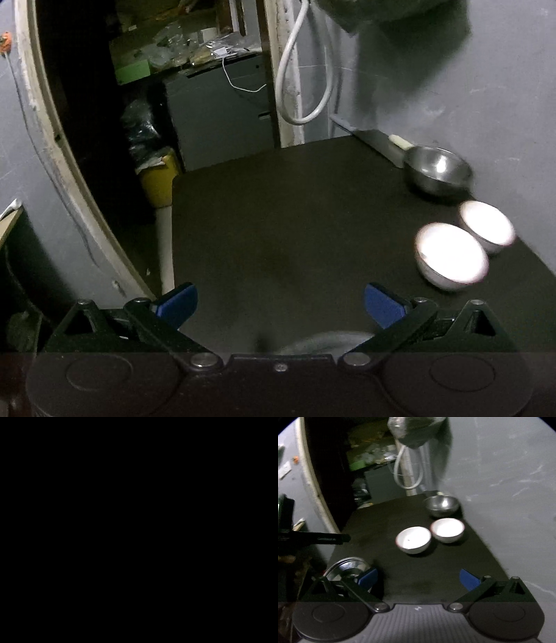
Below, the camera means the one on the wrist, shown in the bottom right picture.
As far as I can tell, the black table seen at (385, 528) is 455 millimeters from the camera.
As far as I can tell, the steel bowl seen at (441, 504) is 471 millimeters from the camera.
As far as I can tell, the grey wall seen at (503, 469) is 186 millimeters from the camera.
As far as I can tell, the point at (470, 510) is 382 millimeters from the camera.
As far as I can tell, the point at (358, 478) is 1704 millimeters from the camera.
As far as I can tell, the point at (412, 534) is 360 millimeters from the camera.
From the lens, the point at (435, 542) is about 362 millimeters away.
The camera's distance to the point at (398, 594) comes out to 251 millimeters.
